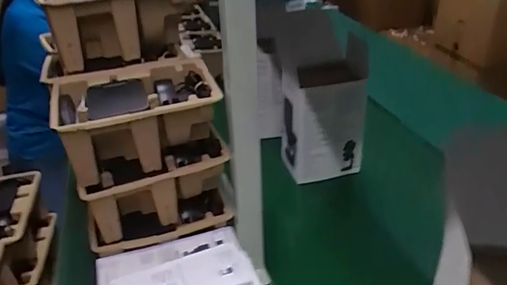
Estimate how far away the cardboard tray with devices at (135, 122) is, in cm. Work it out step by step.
Edges: (52, 129), (220, 89)
Physical span ≈ 25.7 cm
Span in the image = sqrt((220 - 52)^2 + (129 - 89)^2) = 173 px
Focal length ≈ 450 px
Distance = focal length * physical span / span in the image = 450 * 25.7 / 173 = 66.8 cm
